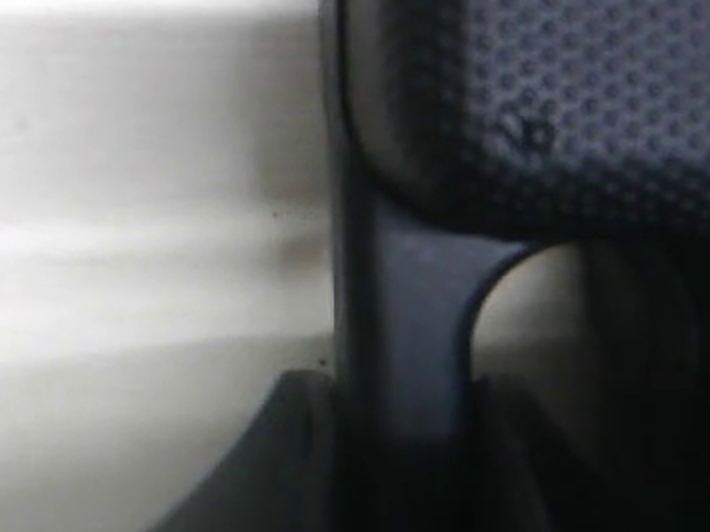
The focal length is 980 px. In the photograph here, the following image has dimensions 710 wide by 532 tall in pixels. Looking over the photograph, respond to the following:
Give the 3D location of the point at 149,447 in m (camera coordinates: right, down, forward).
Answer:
(-0.029, 0.025, 0.143)

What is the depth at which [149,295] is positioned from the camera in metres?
0.140

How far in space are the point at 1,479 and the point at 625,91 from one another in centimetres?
9.9

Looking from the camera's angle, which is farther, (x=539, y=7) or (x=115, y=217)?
(x=115, y=217)

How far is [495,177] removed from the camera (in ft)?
0.322

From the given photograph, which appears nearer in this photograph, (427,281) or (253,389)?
(427,281)

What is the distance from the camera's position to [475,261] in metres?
0.109

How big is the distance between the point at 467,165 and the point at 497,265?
0.61 inches

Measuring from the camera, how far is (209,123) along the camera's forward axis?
0.451ft

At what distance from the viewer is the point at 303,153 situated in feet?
0.457

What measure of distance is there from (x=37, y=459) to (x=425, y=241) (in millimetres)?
68

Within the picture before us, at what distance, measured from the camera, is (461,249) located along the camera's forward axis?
0.355 feet

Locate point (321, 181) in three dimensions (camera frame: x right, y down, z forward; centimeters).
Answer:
(-0.5, -1.2, 14.0)

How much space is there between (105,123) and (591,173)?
69 millimetres

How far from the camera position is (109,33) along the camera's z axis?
13.4 cm

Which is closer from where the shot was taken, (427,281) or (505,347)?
(427,281)

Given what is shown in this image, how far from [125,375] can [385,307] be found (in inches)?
1.92

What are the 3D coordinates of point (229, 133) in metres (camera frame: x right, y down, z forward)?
(-0.018, -0.019, 0.138)

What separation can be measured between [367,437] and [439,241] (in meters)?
0.023

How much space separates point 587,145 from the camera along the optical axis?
9.8 cm

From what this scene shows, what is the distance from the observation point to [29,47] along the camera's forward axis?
133 millimetres
